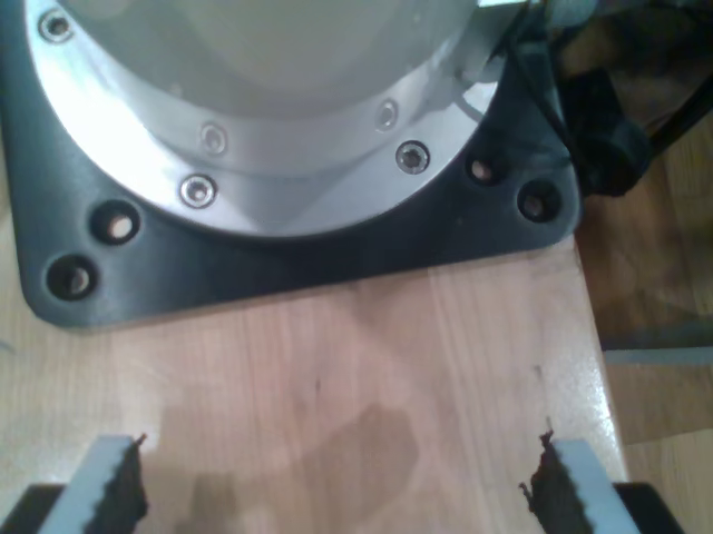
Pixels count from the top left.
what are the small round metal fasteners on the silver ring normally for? Bolting parts together
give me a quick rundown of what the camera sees A round silver metal base with bolts around its rim sits on a black plate with holes at its corners, all on a light wood tabletop. Black cables and a connector are at the upper right, with wooden flooring visible past the table edge. Two gripper fingers with ragged dark tips poke in at the bottom corners, with nothing held between them.
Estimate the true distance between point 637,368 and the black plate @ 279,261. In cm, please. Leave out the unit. 83.3
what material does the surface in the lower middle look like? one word Wood
